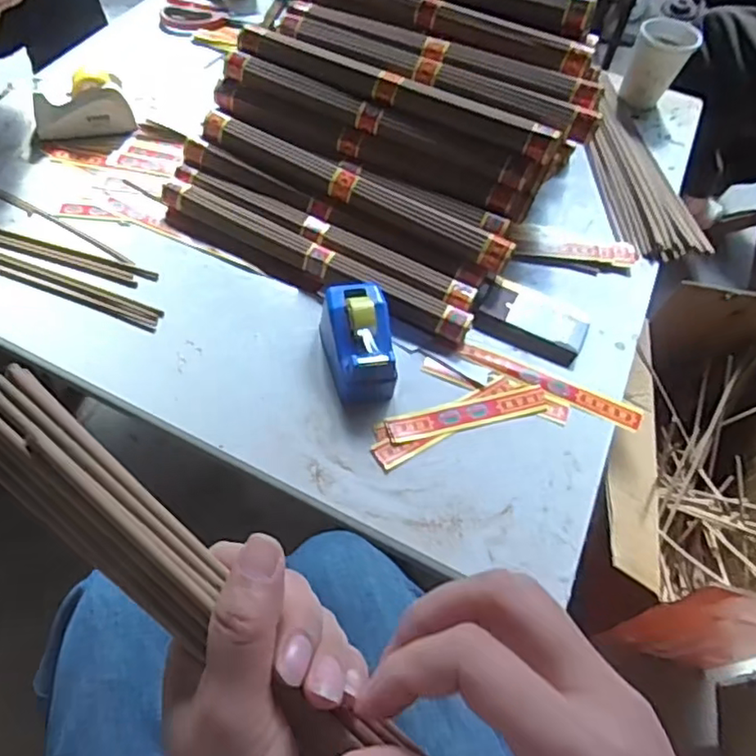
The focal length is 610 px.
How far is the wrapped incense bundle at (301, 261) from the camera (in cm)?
62.2
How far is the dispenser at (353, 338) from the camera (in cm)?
55.3
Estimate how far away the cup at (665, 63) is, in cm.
80.6
